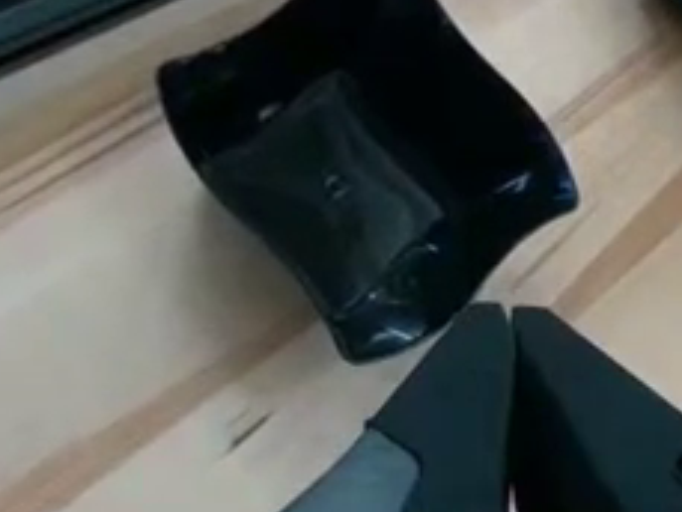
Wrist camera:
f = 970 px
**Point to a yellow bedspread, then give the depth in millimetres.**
There isn't a yellow bedspread in this view.

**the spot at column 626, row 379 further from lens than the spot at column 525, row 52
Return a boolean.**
false

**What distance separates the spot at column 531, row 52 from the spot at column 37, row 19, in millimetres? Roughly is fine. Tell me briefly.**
approx 153 mm

